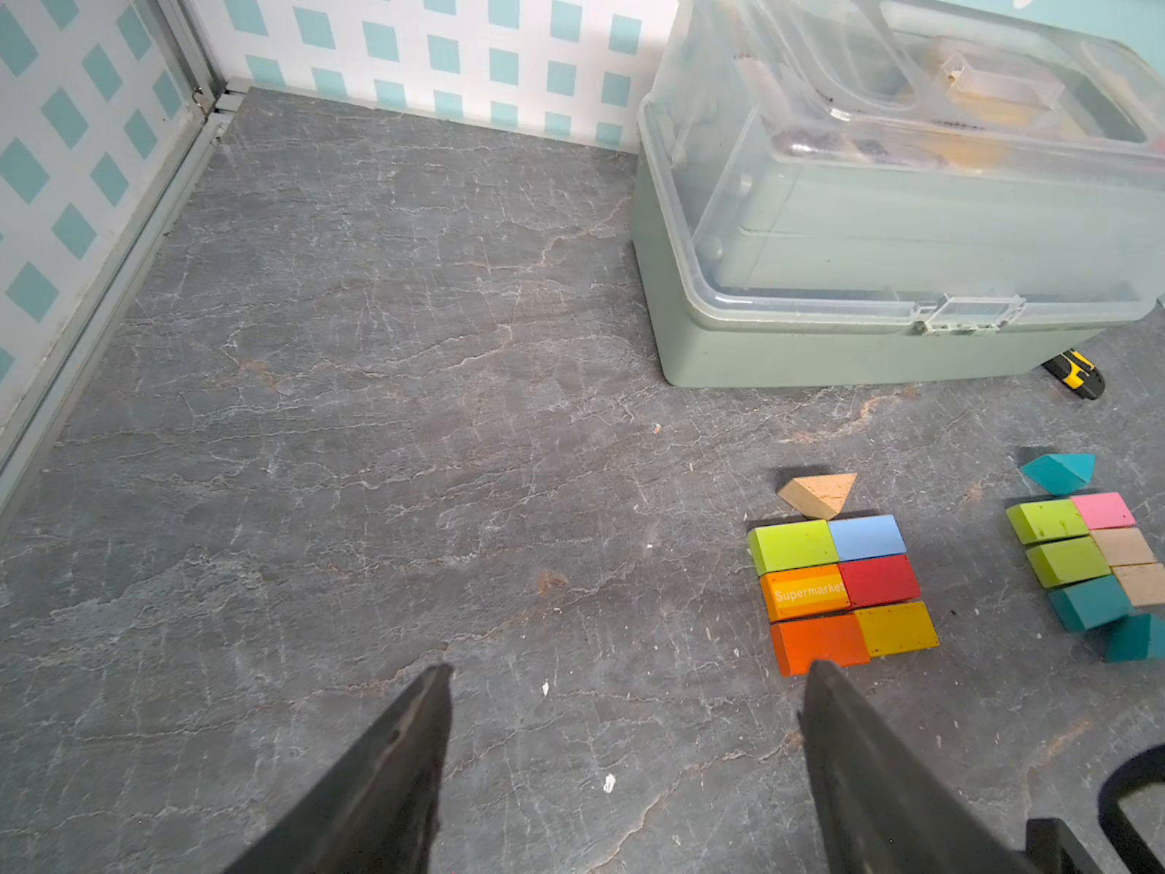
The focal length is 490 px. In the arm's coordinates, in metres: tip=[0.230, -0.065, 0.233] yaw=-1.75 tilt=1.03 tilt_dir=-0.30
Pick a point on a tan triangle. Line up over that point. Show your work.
Tan triangle: pixel (819, 492)
Where the gripper would land: (549, 730)
Offset right in the picture: about 0.188 m
Offset up in the picture: about 0.143 m
Picture right, in the arm's axes = (cos(yaw), sin(yaw)) = (cos(-1.75), sin(-1.75)) = (-0.178, -0.984)
Picture up, in the arm's axes = (-sin(yaw), cos(yaw)) = (0.984, -0.178)
Move = offset right * picture right + offset up * picture up = 0.188 * (-0.178, -0.984) + 0.143 * (0.984, -0.178) = (0.107, -0.210) m
Goal = tip + move = (0.230, -0.065) + (0.107, -0.210) = (0.337, -0.275) m
Distance to move = sqrt(0.107^2 + (-0.210)^2) = 0.236 m
Lined up already (within 0.02 m)? 0.236 >= 0.02, so no
